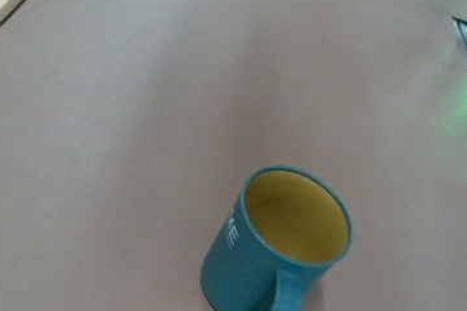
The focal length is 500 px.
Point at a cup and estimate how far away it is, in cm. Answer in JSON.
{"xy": [287, 229], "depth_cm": 36.9}
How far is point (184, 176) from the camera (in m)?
0.443
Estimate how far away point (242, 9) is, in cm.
67.7
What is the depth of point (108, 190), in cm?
40.4
